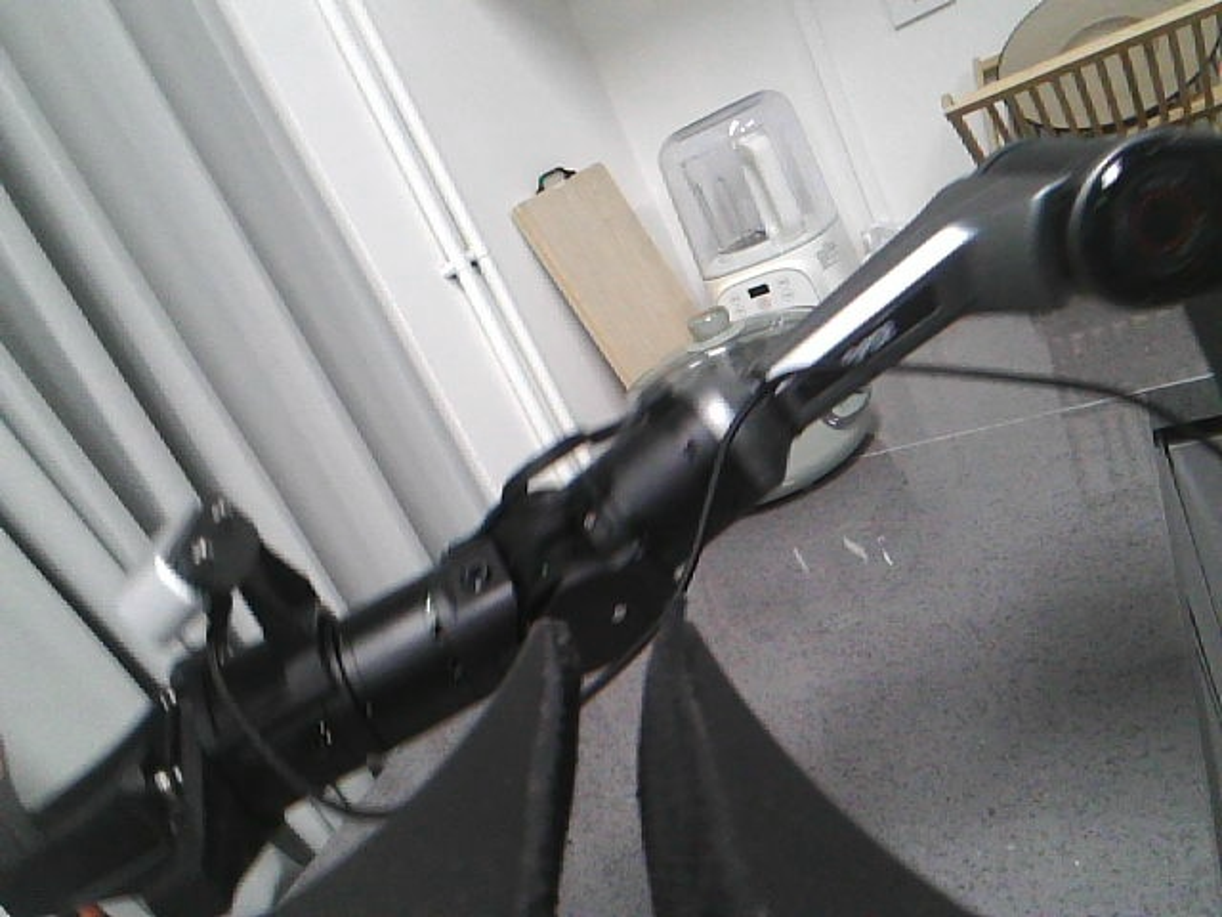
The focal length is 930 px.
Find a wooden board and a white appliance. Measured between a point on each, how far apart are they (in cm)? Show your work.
Wooden board: pixel (602, 260), depth ≈ 130.1 cm
White appliance: pixel (764, 209), depth ≈ 127.7 cm
Difference in the image plane ≈ 23.1 cm
Depth difference = 130.1 - 127.7 = 2.4 cm
Total distance = sqrt(difference in the image plane^2 + depth difference^2) = sqrt(23.1^2 + 2.4^2) = 23.2 cm
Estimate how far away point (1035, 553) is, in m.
0.694
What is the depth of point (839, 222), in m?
1.309
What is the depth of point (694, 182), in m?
1.335
